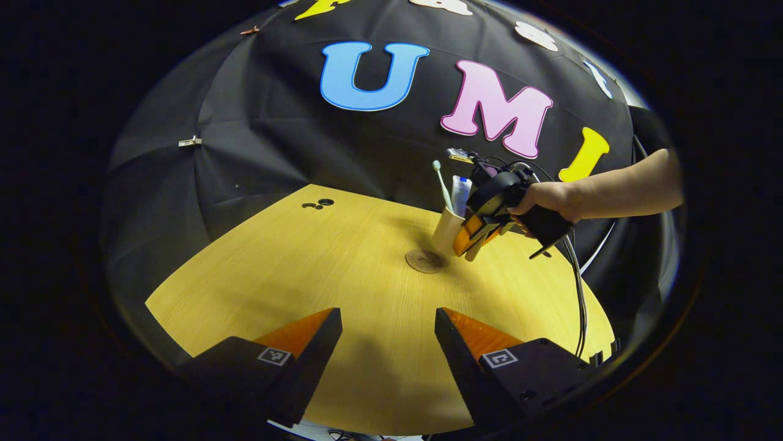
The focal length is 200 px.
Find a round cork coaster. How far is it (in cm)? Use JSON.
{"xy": [424, 260], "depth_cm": 43.9}
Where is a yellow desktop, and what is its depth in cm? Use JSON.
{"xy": [342, 275], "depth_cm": 34.8}
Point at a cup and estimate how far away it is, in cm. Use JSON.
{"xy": [446, 231], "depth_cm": 37.3}
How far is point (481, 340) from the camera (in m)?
0.092
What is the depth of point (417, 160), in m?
0.593
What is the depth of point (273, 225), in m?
0.433
